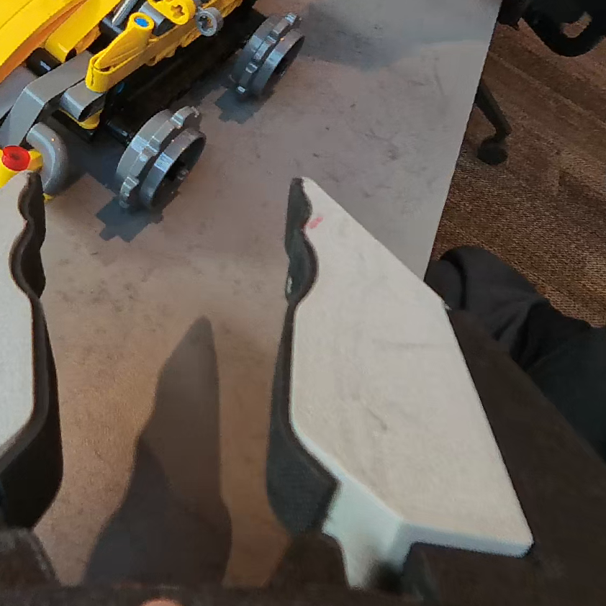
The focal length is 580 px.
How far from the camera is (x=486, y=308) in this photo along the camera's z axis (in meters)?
0.400

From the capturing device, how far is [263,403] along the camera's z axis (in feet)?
0.617

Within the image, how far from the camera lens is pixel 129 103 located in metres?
0.180

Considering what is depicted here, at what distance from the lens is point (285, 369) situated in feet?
0.276

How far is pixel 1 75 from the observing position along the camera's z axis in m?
0.143

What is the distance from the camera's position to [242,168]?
0.226 meters

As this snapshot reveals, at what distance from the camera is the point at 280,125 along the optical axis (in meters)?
0.247
